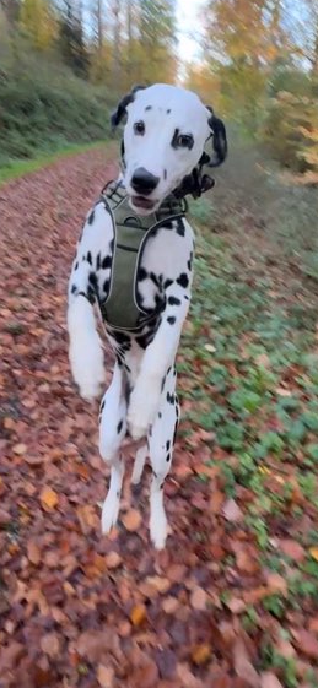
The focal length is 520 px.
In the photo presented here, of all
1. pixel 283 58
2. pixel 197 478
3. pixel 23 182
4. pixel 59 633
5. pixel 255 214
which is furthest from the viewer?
pixel 23 182

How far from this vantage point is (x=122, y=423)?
5.40ft

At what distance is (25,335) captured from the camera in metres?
2.88

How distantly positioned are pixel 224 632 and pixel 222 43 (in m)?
2.58

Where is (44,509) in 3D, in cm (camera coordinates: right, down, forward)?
(-44, 63, 199)

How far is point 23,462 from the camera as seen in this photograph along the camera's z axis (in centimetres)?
215

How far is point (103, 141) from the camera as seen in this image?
2659mm

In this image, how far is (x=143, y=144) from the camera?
3.76 ft

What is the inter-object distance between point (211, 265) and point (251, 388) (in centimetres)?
109

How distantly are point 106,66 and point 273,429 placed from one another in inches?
83.1

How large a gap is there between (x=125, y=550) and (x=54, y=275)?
200 centimetres

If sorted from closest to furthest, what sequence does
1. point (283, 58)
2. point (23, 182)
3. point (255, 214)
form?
point (283, 58), point (255, 214), point (23, 182)

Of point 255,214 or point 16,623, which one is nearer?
point 16,623

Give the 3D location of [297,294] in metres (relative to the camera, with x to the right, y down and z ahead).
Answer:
(0.99, -0.36, 3.69)

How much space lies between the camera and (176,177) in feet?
3.87

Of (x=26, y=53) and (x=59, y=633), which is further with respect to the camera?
(x=26, y=53)

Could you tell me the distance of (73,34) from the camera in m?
3.44

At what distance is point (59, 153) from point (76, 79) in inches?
55.4

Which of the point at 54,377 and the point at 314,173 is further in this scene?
the point at 314,173

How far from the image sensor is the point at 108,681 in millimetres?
1526

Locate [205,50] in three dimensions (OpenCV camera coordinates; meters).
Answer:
(0.21, -1.35, 2.31)

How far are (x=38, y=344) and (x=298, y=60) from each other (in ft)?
7.64

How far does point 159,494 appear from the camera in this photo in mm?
1861
